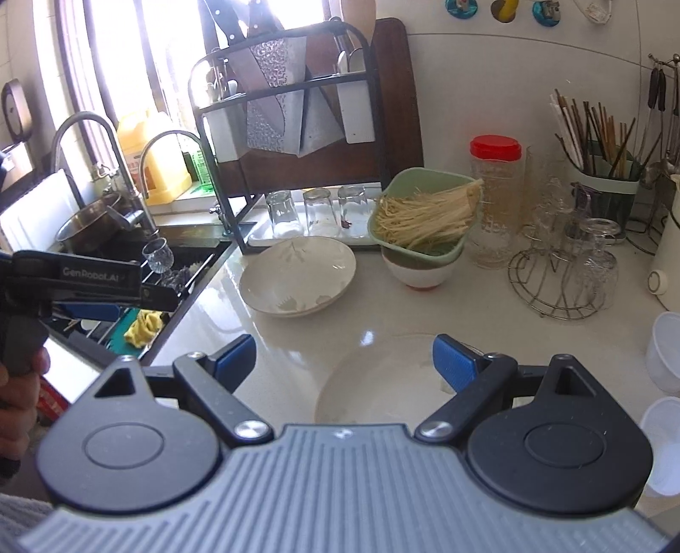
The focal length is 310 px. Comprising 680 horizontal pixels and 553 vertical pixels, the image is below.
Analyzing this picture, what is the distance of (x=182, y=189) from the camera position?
2.733ft

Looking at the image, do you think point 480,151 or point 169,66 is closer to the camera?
point 480,151

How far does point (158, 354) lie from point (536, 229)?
60.0cm

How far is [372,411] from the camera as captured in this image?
30.1 centimetres

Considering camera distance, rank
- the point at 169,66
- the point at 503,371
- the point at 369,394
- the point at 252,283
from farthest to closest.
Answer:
1. the point at 169,66
2. the point at 252,283
3. the point at 369,394
4. the point at 503,371

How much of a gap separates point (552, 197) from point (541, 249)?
11.9 centimetres

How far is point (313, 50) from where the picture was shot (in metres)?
0.370

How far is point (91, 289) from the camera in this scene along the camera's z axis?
14.6 cm

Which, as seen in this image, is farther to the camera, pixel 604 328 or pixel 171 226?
pixel 171 226

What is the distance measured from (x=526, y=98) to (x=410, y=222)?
0.345 meters

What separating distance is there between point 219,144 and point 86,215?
767 mm

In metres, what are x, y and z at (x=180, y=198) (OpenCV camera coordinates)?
(-0.474, -0.181, 0.815)

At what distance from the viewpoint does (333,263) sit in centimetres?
50.8

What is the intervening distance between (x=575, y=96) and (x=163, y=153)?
3.261ft

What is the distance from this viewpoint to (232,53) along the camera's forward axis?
1.203 feet

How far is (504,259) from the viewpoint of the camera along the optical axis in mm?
450

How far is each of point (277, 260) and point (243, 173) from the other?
0.638 ft

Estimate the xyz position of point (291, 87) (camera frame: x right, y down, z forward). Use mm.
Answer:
(-74, -244, 391)

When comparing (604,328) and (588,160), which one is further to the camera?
(588,160)

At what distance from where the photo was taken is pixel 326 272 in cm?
50.9

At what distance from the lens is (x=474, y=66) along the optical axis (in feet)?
1.432

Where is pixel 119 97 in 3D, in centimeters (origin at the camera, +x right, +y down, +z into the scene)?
(-76.1, -55.3, 75.2)

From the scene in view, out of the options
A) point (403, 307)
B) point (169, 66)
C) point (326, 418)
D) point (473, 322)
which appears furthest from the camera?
point (169, 66)
